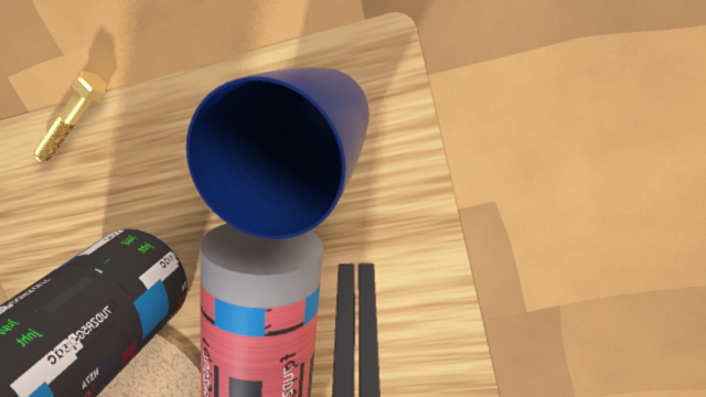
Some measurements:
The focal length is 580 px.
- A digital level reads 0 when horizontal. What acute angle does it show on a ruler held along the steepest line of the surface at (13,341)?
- About 90 deg
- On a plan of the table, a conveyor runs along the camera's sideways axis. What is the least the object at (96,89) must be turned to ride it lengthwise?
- About 46 deg
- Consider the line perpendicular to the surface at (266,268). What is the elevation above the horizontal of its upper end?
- About 0 deg
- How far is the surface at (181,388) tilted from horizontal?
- About 0 deg
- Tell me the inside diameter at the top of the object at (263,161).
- About 0.051 meters
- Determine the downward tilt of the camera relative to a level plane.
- About 65 deg
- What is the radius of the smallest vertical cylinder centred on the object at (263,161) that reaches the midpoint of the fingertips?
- About 0.045 meters
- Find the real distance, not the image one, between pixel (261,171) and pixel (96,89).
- About 0.095 meters
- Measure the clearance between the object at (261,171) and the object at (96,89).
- About 0.082 meters
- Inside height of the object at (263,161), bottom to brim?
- About 0.068 meters
